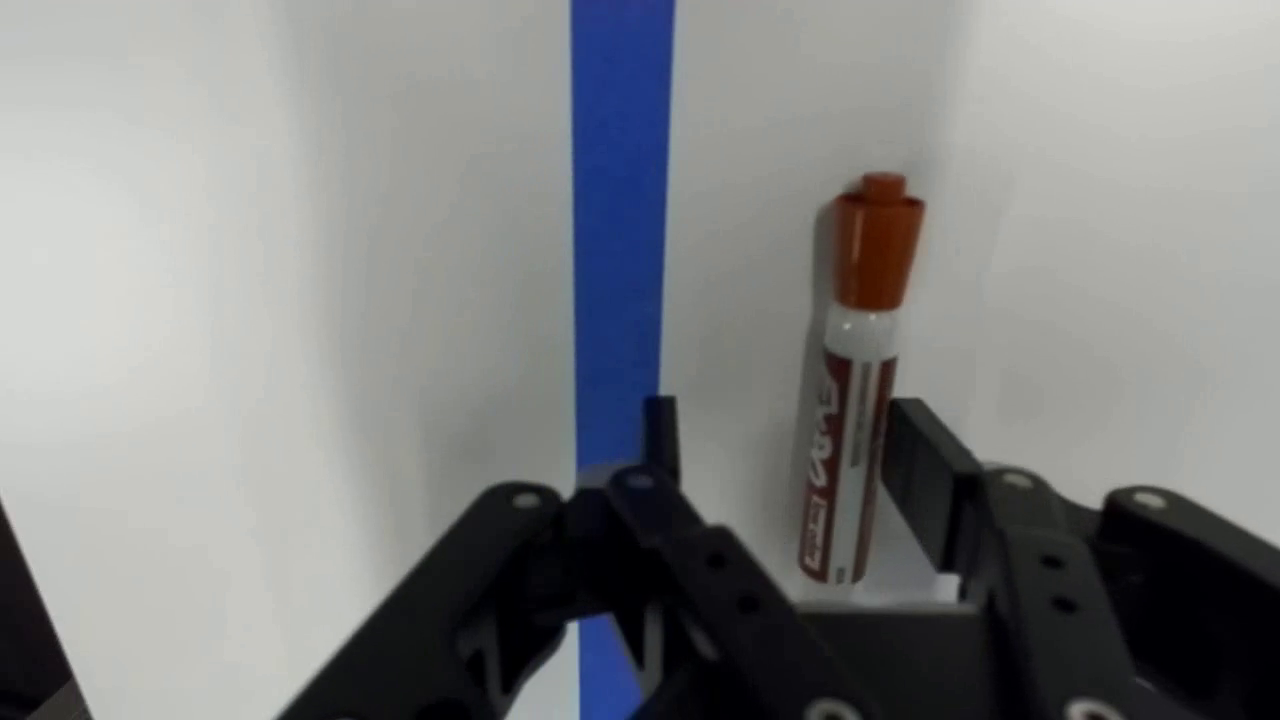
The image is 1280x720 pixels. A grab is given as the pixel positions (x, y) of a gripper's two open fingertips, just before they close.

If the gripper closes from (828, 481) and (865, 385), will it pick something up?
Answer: No

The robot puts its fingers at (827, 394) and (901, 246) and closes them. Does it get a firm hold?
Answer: No

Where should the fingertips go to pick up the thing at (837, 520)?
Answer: [[774, 382], [936, 398]]

